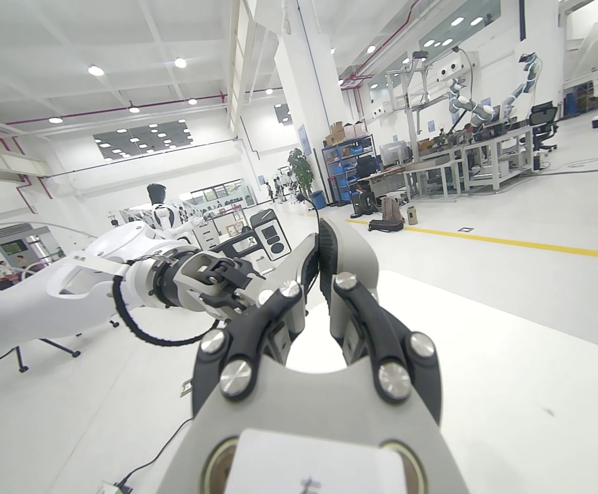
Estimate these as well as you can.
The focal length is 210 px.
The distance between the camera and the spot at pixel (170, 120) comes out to 21 feet.
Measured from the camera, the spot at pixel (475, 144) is 10 feet away.
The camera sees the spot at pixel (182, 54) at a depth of 17 feet.
